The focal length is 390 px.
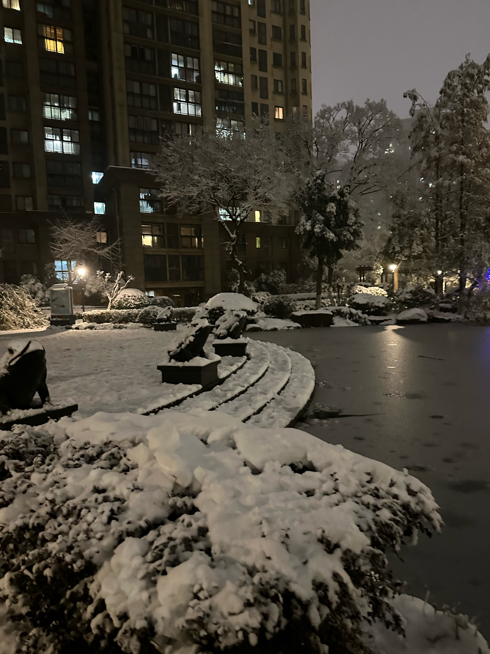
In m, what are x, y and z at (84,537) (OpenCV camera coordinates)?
(-0.79, 1.03, 1.93)

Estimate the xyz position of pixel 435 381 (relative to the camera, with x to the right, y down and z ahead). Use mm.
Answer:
(4270, 1216, 8843)

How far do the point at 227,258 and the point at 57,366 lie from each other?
31.3 metres

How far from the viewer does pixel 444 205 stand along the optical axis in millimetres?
27375

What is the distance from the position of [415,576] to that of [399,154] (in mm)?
42131

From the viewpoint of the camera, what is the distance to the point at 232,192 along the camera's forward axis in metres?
27.0

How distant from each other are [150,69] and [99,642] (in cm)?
4037

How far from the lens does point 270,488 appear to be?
6.80 feet

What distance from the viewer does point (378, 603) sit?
175cm

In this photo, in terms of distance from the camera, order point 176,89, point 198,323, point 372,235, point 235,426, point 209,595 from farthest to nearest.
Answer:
point 372,235 > point 176,89 > point 198,323 > point 235,426 > point 209,595

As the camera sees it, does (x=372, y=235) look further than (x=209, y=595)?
Yes

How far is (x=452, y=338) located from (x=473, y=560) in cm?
1435

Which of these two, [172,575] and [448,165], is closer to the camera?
[172,575]

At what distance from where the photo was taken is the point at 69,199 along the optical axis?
36.9m

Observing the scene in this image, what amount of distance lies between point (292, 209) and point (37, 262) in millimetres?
26515

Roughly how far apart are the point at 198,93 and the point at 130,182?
11.2 m

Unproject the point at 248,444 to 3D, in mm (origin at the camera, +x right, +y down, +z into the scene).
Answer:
(24, 734, 2455)

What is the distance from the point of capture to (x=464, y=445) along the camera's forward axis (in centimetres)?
533

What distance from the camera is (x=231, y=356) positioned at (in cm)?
1042

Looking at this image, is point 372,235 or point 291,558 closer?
point 291,558

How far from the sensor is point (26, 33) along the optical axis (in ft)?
111

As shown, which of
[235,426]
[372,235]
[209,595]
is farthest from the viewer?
[372,235]

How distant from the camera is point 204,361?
24.4 ft
